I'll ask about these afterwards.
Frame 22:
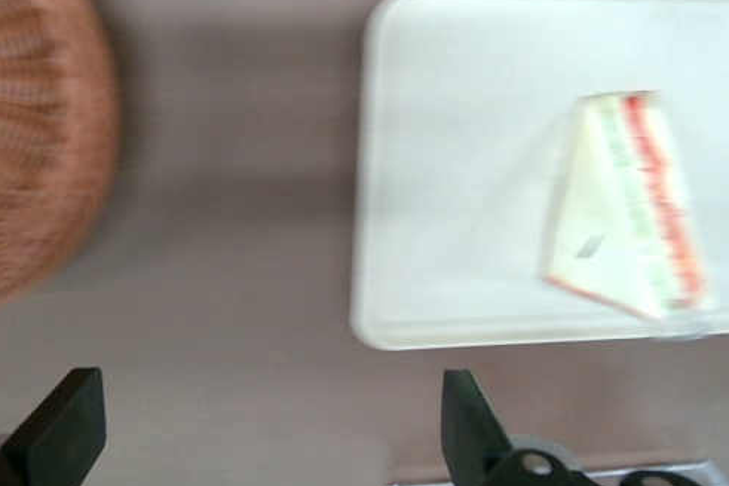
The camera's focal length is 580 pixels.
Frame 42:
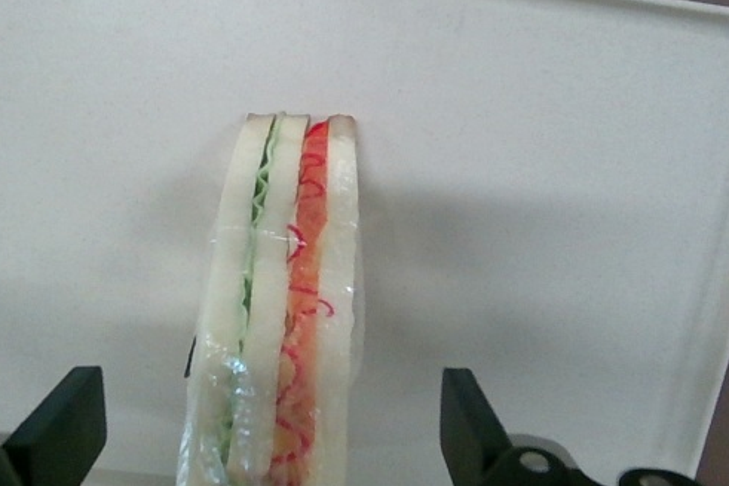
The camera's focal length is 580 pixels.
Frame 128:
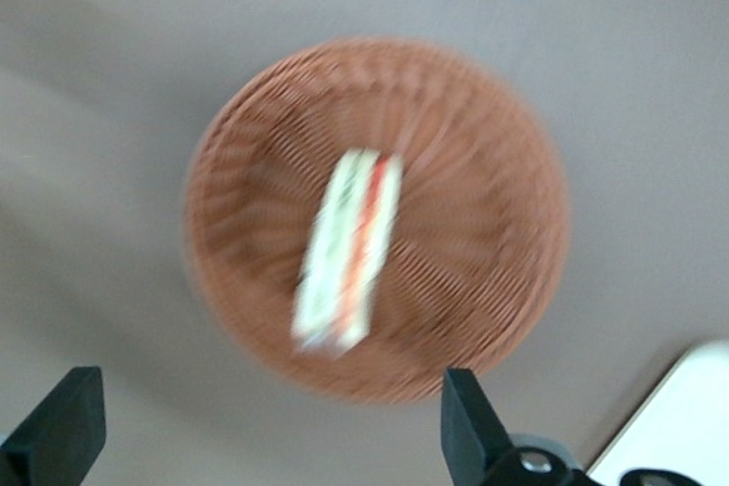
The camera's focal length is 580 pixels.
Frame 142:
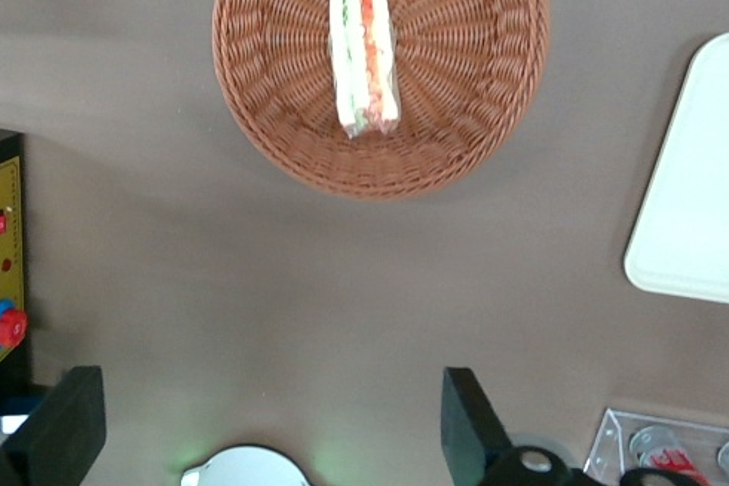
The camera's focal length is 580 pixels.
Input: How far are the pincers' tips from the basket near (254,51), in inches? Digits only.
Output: 16.9
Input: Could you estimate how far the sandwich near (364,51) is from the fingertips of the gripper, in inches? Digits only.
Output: 14.3
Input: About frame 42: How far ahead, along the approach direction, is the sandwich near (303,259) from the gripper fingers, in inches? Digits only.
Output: 1.6
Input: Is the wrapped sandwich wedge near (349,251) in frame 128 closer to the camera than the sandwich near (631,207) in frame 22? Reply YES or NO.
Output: NO
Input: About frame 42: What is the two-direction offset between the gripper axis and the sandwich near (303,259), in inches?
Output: 0.3 right, then 0.9 up
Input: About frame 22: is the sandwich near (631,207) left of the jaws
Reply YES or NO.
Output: NO
